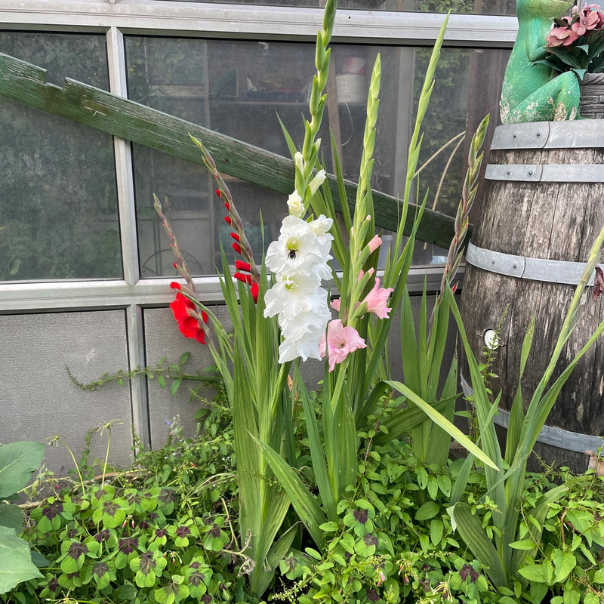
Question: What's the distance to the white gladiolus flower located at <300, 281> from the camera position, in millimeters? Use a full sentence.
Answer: Relative to the camera, the white gladiolus flower located at <300, 281> sits at a depth of 2204 mm.

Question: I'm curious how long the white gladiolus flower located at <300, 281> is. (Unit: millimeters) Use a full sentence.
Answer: Physically, the white gladiolus flower located at <300, 281> is about 509 mm in length.

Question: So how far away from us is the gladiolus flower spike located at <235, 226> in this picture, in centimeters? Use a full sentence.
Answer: The gladiolus flower spike located at <235, 226> appears at a camera distance of 261.6 cm.

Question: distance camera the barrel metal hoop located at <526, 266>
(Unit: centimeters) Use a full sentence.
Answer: Relative to the camera, the barrel metal hoop located at <526, 266> sits at a depth of 289.9 cm.

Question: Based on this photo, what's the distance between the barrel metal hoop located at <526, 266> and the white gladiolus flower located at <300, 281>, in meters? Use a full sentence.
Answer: The distance from the barrel metal hoop located at <526, 266> to the white gladiolus flower located at <300, 281> is 1.023 m.

